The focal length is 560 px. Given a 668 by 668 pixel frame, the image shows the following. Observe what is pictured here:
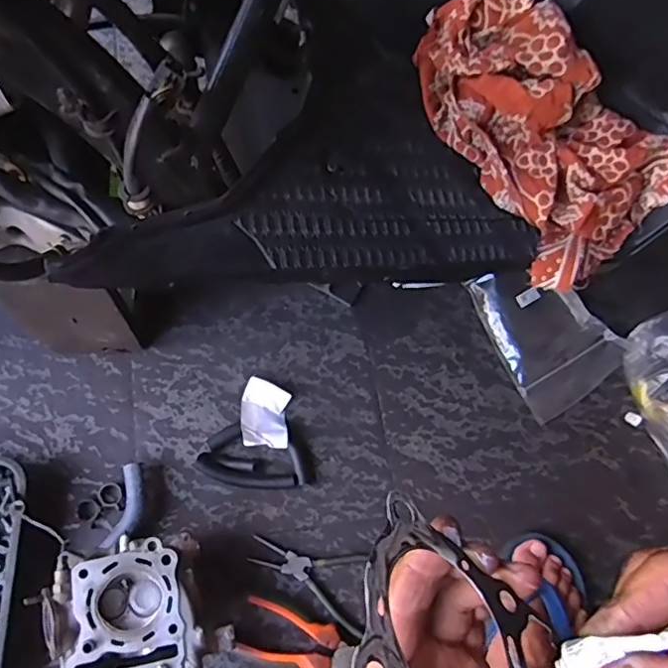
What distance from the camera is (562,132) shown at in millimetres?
493

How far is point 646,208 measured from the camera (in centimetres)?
49.6

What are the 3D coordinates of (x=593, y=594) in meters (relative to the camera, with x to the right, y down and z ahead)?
(0.292, 0.297, 0.634)

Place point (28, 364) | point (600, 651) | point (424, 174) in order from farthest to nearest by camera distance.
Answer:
point (28, 364)
point (424, 174)
point (600, 651)

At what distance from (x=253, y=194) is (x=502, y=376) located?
0.45m

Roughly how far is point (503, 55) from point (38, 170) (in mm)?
348

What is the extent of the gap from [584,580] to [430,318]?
1.153ft

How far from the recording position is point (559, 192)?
46.7 centimetres

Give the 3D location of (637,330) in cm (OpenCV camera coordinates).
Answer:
(38.4, -0.1, 74.6)

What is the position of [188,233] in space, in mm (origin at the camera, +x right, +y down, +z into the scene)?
(-92, -61, 352)

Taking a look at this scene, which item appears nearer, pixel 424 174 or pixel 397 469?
pixel 424 174

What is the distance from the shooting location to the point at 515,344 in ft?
2.36

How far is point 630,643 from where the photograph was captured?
20.9 centimetres

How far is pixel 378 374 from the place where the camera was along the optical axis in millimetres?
709

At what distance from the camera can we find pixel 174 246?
0.35m

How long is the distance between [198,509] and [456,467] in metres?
0.31

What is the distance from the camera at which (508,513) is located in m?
0.66

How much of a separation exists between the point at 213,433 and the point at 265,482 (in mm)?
88

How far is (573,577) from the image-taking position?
61.1 centimetres

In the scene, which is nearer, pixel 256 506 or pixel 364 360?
pixel 256 506

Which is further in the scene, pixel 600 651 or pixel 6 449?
pixel 6 449

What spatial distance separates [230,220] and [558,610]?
508 mm

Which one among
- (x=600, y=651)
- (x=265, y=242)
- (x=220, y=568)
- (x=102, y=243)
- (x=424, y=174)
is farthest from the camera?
(x=220, y=568)
